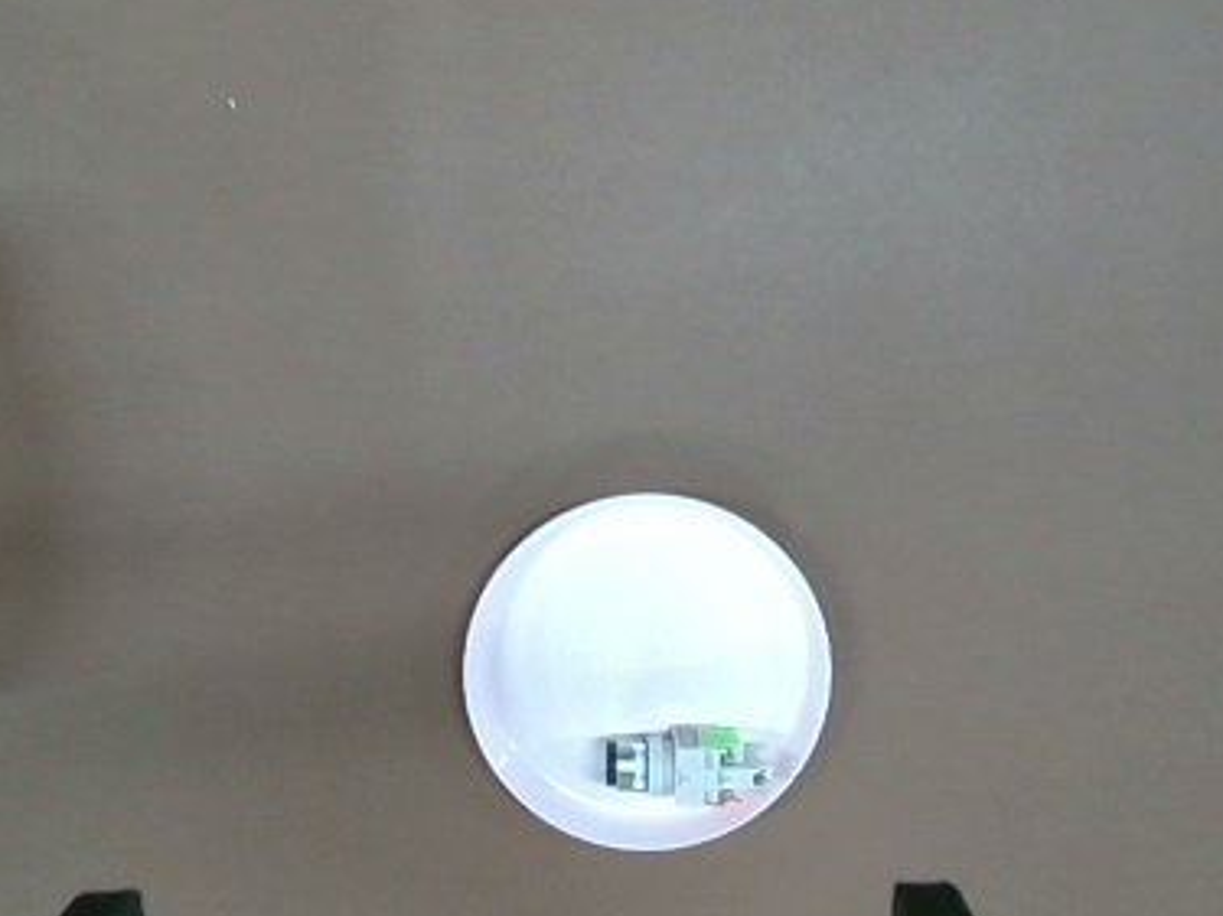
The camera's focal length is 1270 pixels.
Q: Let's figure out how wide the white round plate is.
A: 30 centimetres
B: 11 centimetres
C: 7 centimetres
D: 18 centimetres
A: D: 18 centimetres
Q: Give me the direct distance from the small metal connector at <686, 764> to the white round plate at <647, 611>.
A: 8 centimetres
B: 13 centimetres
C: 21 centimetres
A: A: 8 centimetres
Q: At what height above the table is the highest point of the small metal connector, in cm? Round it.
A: 3 centimetres.
